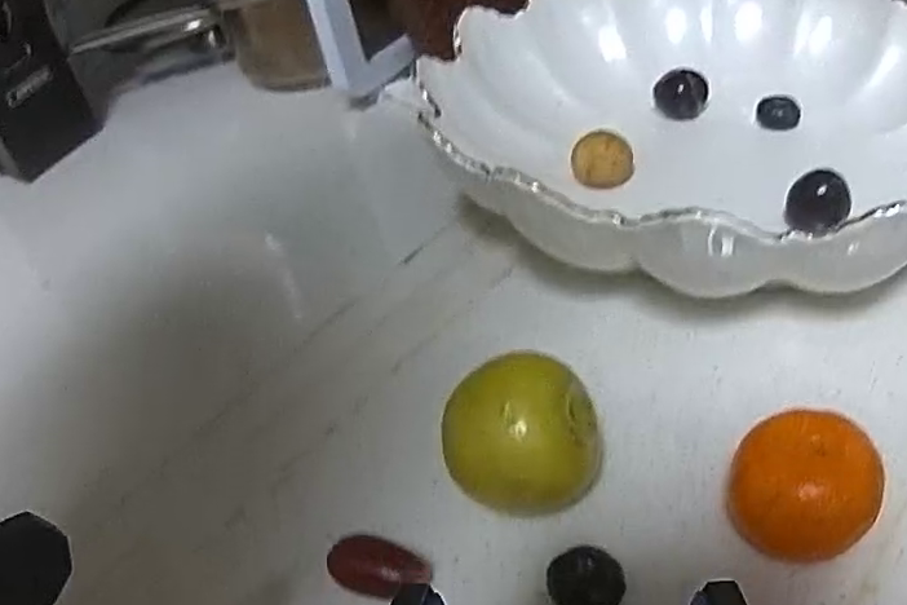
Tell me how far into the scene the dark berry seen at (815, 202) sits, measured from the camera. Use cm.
30.4 centimetres.
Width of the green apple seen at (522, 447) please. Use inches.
1.8 inches.
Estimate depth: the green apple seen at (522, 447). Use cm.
22.2 centimetres.
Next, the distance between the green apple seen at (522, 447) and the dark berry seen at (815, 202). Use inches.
6.6 inches.
